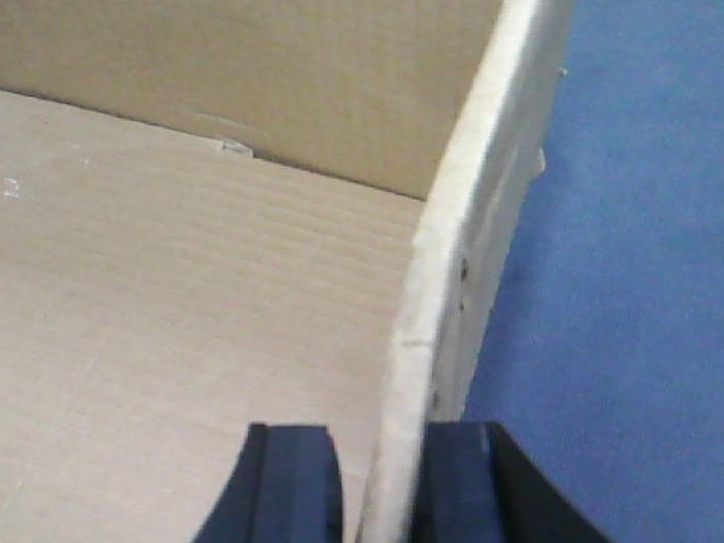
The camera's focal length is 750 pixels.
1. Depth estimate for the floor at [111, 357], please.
299 mm.
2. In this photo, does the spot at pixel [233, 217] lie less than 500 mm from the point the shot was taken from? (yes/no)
Yes.
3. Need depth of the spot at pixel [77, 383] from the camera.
296 mm.
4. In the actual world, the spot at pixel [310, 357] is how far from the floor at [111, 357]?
79 mm.
